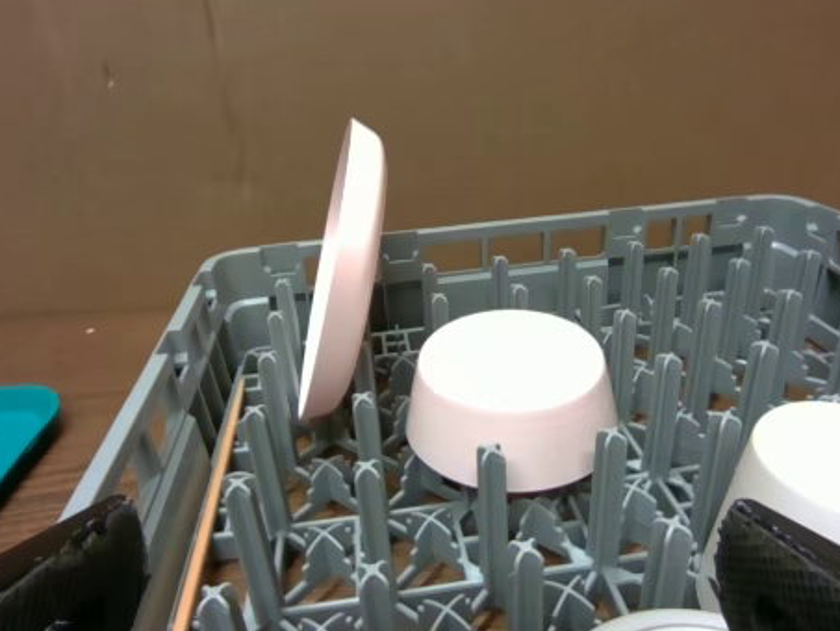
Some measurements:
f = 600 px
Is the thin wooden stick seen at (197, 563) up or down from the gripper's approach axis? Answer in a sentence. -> To aim directly at the thin wooden stick seen at (197, 563), the end effector must shift, in its own frame, down.
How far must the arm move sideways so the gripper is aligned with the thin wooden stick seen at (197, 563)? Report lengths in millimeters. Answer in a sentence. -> Laterally, the thin wooden stick seen at (197, 563) lies away from the gripper tips by 115 mm to the left.
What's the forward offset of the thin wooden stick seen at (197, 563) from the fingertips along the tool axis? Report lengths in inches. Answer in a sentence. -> Ignoring sideways offset, the thin wooden stick seen at (197, 563) is ahead of the fingertips along the gripper's pointing direction by 5.7 in.
